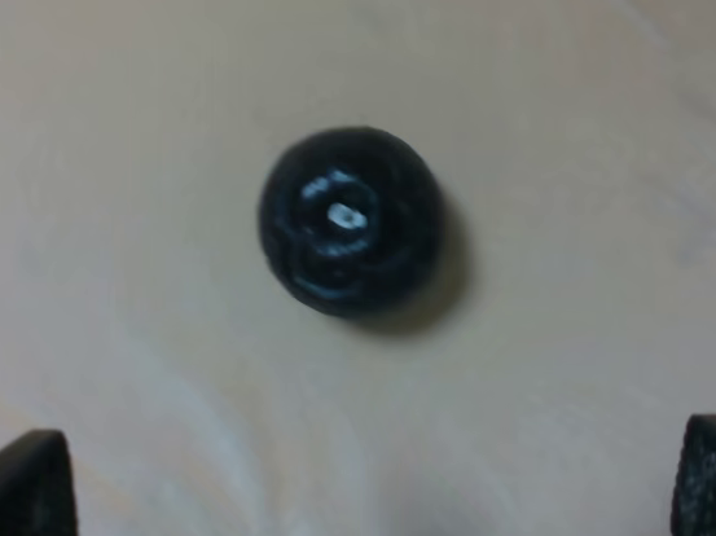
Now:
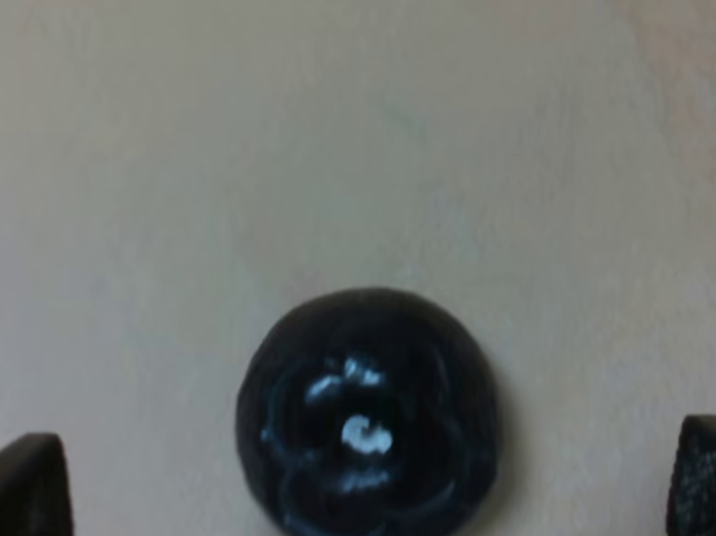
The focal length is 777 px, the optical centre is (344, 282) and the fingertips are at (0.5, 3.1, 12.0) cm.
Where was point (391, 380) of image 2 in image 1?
[362, 179]
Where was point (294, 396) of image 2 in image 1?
[295, 193]
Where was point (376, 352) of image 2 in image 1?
[350, 162]
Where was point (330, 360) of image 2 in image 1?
[318, 168]
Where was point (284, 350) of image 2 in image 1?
[287, 168]
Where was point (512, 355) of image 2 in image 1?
[459, 184]
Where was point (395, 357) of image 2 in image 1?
[364, 164]
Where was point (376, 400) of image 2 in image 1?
[351, 193]
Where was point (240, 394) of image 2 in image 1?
[258, 204]
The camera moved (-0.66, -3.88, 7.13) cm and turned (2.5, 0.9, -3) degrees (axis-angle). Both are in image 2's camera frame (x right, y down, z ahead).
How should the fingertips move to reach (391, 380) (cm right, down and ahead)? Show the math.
Match in image 1: (362, 179)
Lens distortion: small
With the camera's turn undone = (362, 179) rotated by (-2.5, -0.9, 3) degrees = (354, 214)
Parallax in y = 214 - 380 = -166 px
Pixels from centre = 214 - 282 = -68 px
Depth = (focal length * move down - pixels from centre * move ahead) / parallax = (777 * (-3.88) - (-68) * 7.13) / (-166) = (-3014.76 - (-484.84)) / (-166) = -2529.92 / (-166) = 15.2 cm
Right of the camera = (x - centre x) * depth / focal length = (391 - 344) * 15.2 / 777 = 0.9 cm
Down from the camera = (y - centre y) * depth / focal length = (380 - 282) * 15.2 / 777 = 1.9 cm
From the fingertips = (right, down, depth) - fingertips = (0.9, 1.9, 15.2) - (0.5, 3.1, 12.0) = (0.4, -1.2, 3.2) cm
Between the fingers? no
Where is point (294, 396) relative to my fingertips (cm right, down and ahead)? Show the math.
Match in image 1: (295, 193)
Lens distortion: small
With the camera's turn undone = (295, 193) rotated by (-2.5, -0.9, 3) degrees = (287, 224)
Parallax in y = 224 - 396 = -172 px
Pixels from centre = 224 - 282 = -58 px
Depth = (focal length * move down - pixels from centre * move ahead) / parallax = (777 * (-3.88) - (-58) * 7.13) / (-172) = (-3014.76 - (-413.54)) / (-172) = -2601.22 / (-172) = 15.1 cm
Right of the camera = (x - centre x) * depth / focal length = (294 - 344) * 15.1 / 777 = -1.0 cm
Down from the camera = (y - centre y) * depth / focal length = (396 - 282) * 15.1 / 777 = 2.2 cm
From the fingertips = (right, down, depth) - fingertips = (-1.0, 2.2, 15.1) - (0.5, 3.1, 12.0) = (-1.5, -0.9, 3.1) cm
Between the fingers? no
